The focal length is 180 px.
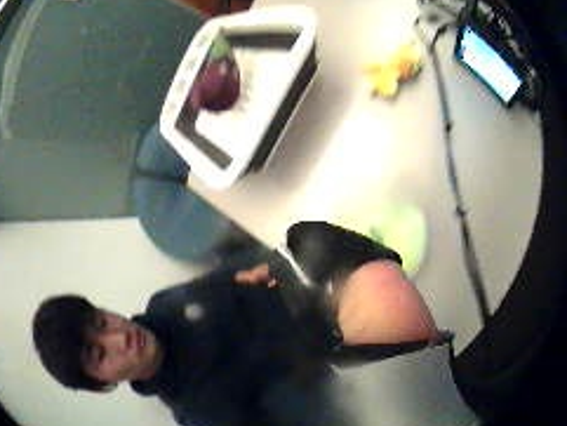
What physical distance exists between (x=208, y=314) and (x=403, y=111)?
603 millimetres

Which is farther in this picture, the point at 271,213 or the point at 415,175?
the point at 271,213

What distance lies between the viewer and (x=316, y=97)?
0.30 m

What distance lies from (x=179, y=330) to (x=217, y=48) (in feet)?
2.08

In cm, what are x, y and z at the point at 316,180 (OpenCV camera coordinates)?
(6.0, -5.9, 32.2)

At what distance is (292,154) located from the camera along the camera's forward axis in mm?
339

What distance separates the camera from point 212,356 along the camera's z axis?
0.31m

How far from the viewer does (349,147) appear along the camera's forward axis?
0.944 feet

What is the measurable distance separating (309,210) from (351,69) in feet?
0.90

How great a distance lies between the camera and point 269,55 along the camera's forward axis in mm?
297

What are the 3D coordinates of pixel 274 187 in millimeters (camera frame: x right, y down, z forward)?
(-18, -52, 365)

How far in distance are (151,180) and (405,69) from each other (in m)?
1.30

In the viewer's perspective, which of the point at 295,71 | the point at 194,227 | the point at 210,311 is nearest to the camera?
the point at 295,71

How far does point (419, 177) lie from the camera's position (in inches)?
9.49

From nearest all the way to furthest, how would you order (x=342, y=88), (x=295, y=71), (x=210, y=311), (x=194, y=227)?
(x=295, y=71) < (x=342, y=88) < (x=210, y=311) < (x=194, y=227)

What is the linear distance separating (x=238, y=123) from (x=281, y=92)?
18.8 cm

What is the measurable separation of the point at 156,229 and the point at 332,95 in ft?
3.86

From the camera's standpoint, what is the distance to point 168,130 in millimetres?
351

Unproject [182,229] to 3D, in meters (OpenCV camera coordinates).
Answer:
(-0.597, 0.105, 0.983)

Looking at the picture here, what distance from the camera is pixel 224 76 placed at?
10.39 inches

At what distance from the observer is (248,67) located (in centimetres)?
32.6

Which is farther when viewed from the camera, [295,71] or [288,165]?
[288,165]

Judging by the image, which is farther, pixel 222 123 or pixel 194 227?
pixel 194 227
